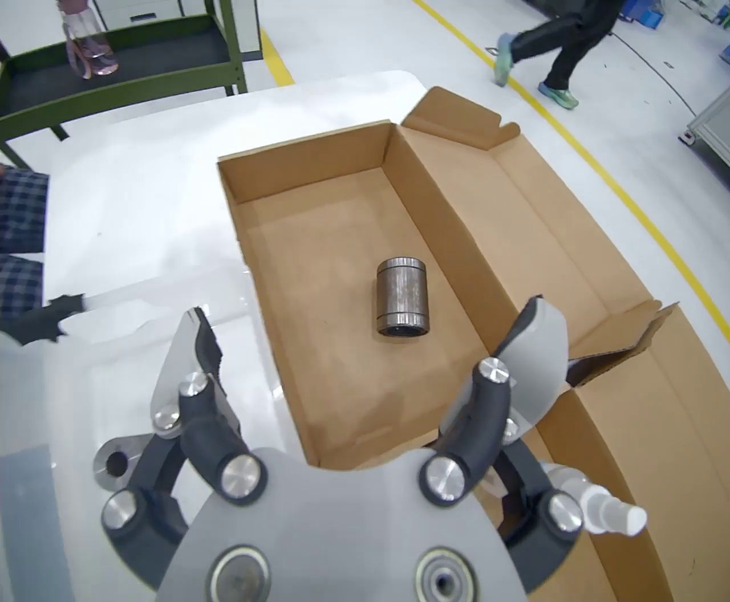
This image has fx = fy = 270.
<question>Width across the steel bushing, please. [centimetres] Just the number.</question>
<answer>5.0</answer>
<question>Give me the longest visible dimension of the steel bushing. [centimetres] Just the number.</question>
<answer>8.1</answer>
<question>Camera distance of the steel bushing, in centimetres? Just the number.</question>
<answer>25.3</answer>
